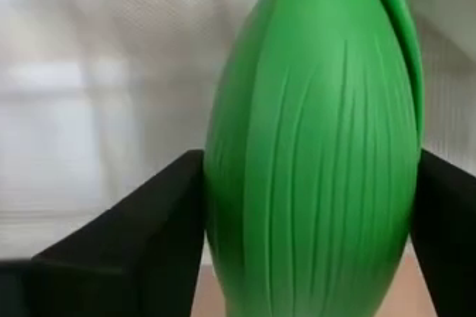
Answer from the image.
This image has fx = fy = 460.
> Determine, in the wrist camera frame, whether the TCP must shift up or down to point straight at the green pepper at pixel (x=315, y=133).
A: up
B: down
A: up
> Estimate the camera's range to the green pepper at pixel (x=315, y=133).
A: 0.076 m
B: 0.042 m
A: 0.076 m
